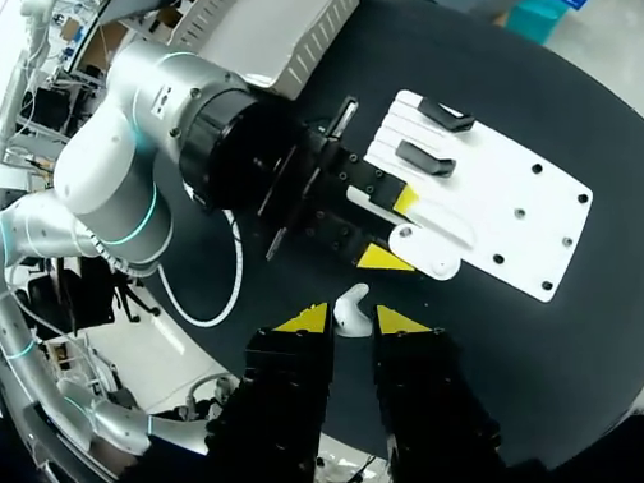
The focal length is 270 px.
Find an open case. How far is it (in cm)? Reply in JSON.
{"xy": [431, 257], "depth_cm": 16.1}
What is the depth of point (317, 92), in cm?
36.4
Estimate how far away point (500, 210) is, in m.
0.285
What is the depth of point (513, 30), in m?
0.844
